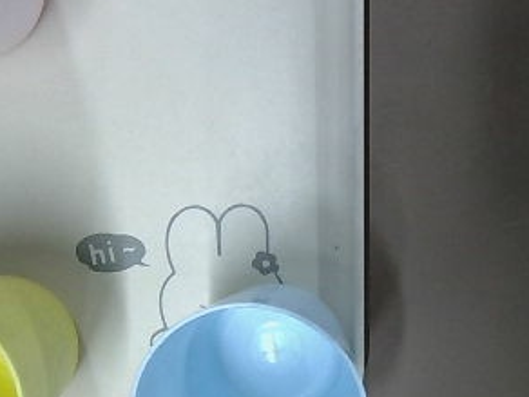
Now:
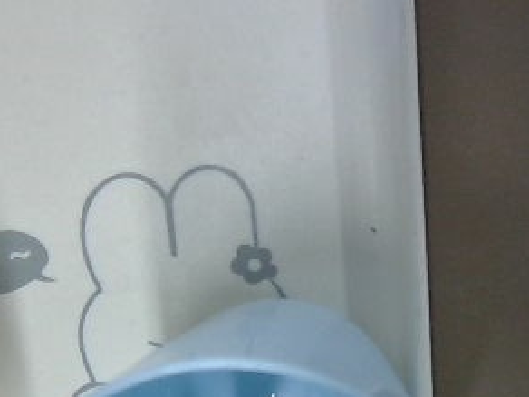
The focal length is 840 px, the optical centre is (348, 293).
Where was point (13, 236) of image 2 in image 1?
[126, 238]
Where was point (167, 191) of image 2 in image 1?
[218, 217]
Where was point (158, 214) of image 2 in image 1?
[212, 231]
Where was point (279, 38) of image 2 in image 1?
[288, 135]
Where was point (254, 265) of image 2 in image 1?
[265, 263]
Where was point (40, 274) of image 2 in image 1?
[140, 261]
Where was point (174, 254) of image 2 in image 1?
[219, 254]
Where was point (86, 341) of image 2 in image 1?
[163, 303]
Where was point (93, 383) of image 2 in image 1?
[165, 327]
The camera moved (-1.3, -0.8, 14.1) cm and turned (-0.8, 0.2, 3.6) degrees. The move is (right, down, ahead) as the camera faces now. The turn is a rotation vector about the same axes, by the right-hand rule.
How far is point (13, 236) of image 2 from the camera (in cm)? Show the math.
Match in image 1: (126, 238)
Lens distortion: small
Corrected for the turn = (126, 238) rotated by (0.8, -0.2, -3.6) degrees = (119, 240)
Shift in x = 119 - 13 = 106 px
Pixels from centre = 119 - 348 = -229 px
Depth = (focal length * move right - pixels from centre * move ahead) / shift = (840 * (-1.3) - (-229) * 14.1) / 106 = (-1092 - (-3228.9)) / 106 = 2136.9 / 106 = 20.2 cm
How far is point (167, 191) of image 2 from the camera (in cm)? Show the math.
Match in image 1: (218, 217)
Lens distortion: small
Corrected for the turn = (218, 217) rotated by (0.8, -0.2, -3.6) degrees = (210, 214)
Shift in x = 210 - 167 = 43 px
Pixels from centre = 210 - 348 = -138 px
Depth = (focal length * move right - pixels from centre * move ahead) / shift = (840 * (-1.3) - (-138) * 14.1) / 43 = (-1092 - (-1945.8)) / 43 = 853.8 / 43 = 19.9 cm
